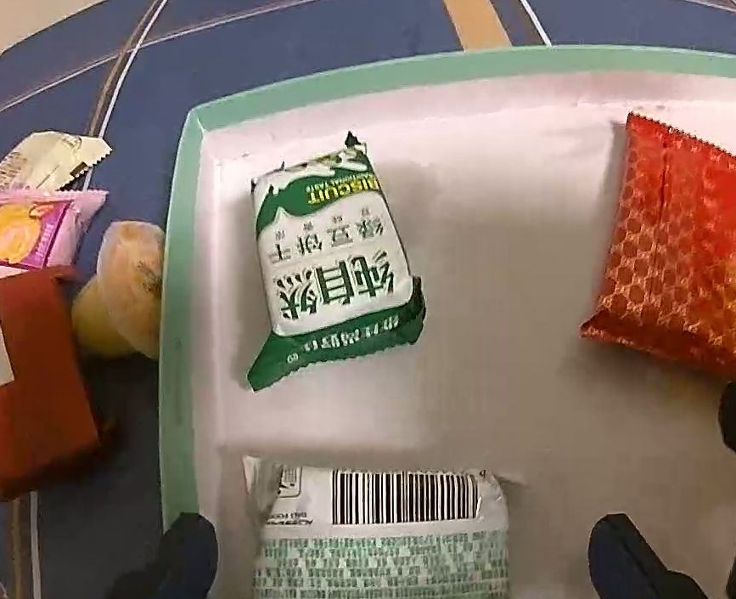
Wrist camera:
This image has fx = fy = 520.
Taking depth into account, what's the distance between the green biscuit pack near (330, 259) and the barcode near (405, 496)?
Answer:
~6.9 centimeters
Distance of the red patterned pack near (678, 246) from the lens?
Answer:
15.3 centimeters, roughly.
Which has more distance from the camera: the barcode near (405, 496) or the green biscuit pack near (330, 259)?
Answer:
I think the green biscuit pack.
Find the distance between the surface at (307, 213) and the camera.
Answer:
Estimated at 15.6 centimeters.
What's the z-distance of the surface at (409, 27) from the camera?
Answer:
Close to 25.6 centimeters.
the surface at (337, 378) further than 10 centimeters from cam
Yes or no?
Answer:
Yes.
